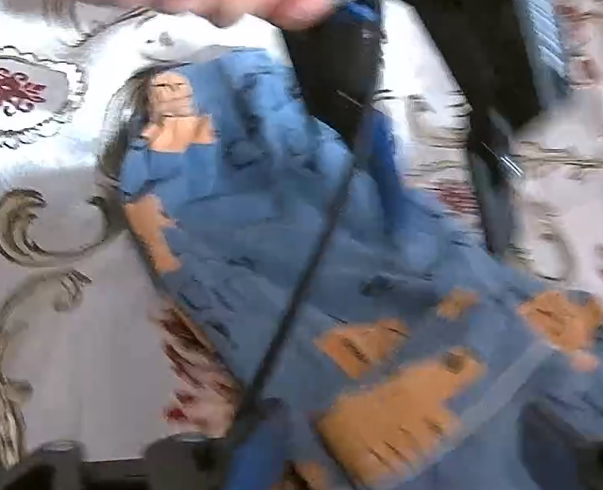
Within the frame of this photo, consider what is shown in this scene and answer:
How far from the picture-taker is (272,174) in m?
0.33

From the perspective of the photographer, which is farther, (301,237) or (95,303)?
(301,237)

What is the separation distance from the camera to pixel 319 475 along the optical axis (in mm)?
197

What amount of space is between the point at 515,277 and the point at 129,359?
0.712 feet

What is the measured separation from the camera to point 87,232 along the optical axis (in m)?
0.26

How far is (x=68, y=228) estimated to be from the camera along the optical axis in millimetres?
253

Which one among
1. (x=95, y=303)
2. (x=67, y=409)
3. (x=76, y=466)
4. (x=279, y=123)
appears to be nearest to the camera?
(x=76, y=466)

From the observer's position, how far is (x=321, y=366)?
24.1 centimetres

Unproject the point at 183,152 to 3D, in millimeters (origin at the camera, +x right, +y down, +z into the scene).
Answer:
(-63, -48, 307)

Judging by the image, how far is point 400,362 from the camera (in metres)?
0.25

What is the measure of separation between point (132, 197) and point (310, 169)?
0.11 metres

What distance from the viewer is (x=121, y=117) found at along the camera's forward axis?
0.30 meters

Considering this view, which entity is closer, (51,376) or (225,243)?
(51,376)

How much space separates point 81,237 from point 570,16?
58.5cm

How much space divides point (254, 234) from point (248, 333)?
7.2 cm

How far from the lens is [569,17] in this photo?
593mm

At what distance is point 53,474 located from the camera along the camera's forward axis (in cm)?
8.1

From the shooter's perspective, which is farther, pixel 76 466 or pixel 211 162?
pixel 211 162

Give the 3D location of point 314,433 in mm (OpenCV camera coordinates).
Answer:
(3, 68, 209)

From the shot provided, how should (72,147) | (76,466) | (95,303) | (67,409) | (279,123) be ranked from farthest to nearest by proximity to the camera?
(279,123) > (72,147) > (95,303) > (67,409) > (76,466)

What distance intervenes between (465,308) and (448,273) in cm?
2.5

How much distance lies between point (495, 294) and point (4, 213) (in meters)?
0.24

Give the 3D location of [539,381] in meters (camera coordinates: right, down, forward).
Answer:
(0.110, 0.064, 0.258)
